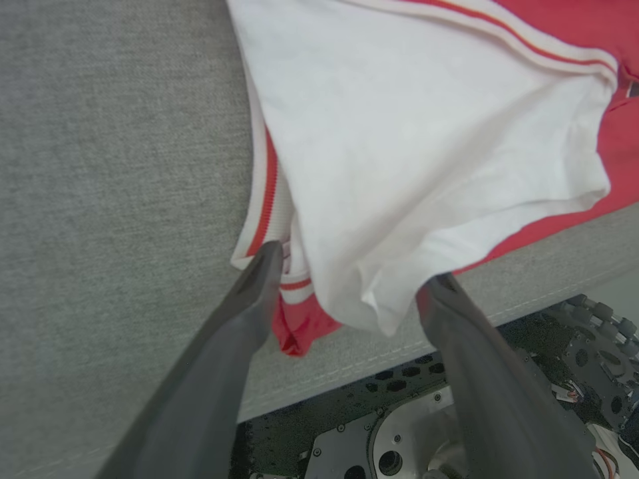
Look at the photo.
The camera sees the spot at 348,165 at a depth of 11 cm.
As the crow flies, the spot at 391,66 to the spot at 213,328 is 11 cm.
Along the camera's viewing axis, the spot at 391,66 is 12 cm out.
